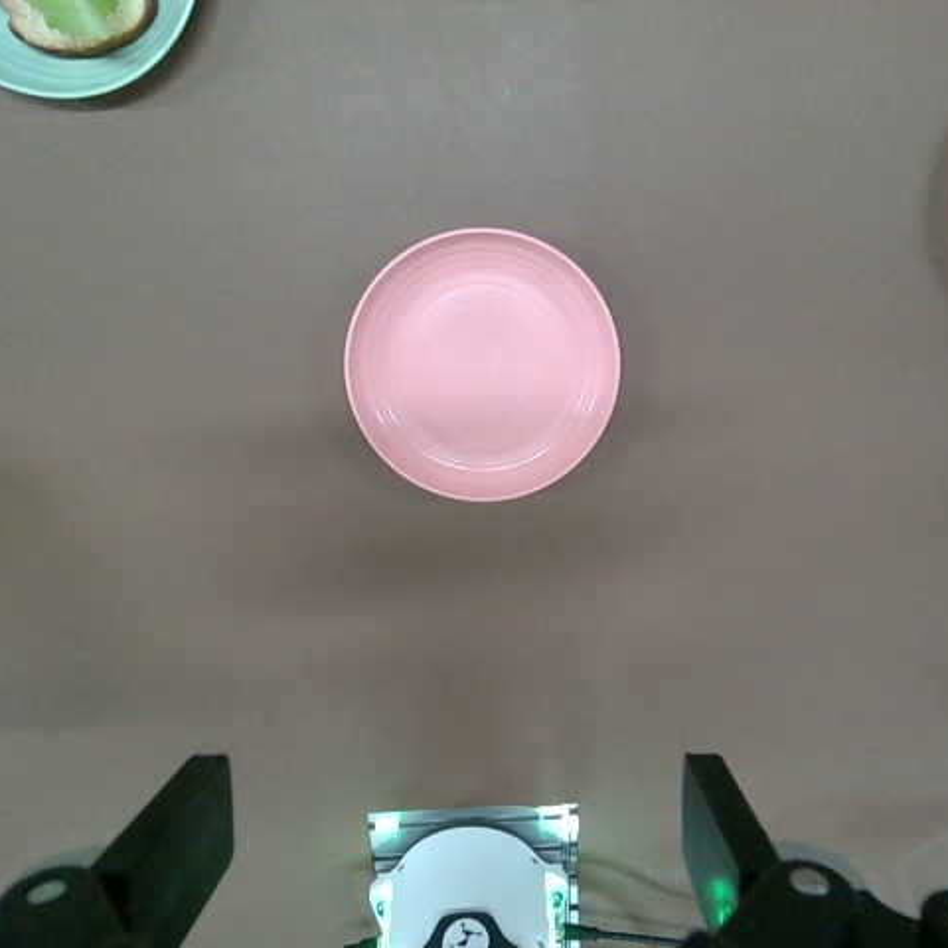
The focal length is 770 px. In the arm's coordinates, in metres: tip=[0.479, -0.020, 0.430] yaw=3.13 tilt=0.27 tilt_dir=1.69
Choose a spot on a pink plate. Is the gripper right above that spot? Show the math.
Pink plate: pixel (484, 364)
Where the gripper would land: (471, 366)
Error right in the picture ≈ 0.010 m
Error up in the picture ≈ 0.001 m
Picture right, in the arm's axes = (cos(yaw), sin(yaw)) = (cos(3.13), sin(3.13)) = (-1.000, 0.012)
Picture up, in the arm's axes = (-sin(yaw), cos(yaw)) = (-0.012, -1.000)
Move = error right × picture right + error up × picture up = 0.010 × (-1.000, 0.012) + 0.001 × (-0.012, -1.000) = (-0.010, -0.001) m
Target = tip + move = (0.479, -0.020) + (-0.010, -0.001) = (0.469, -0.021) m
Distance to move = √((-0.010)² + (-0.001)²) = 0.010 m
Lined up (within 0.02 m)? 0.010 < 0.02, so yes
